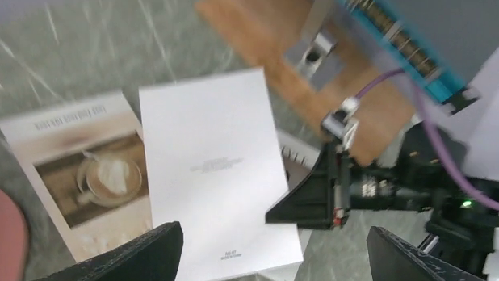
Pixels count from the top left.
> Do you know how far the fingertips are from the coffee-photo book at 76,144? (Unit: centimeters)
41.8 cm
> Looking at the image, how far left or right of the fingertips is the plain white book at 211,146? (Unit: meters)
left by 0.097 m
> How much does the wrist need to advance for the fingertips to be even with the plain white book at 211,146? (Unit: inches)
10.0 in
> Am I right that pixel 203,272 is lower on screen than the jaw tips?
yes
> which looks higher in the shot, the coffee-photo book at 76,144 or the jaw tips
the coffee-photo book at 76,144
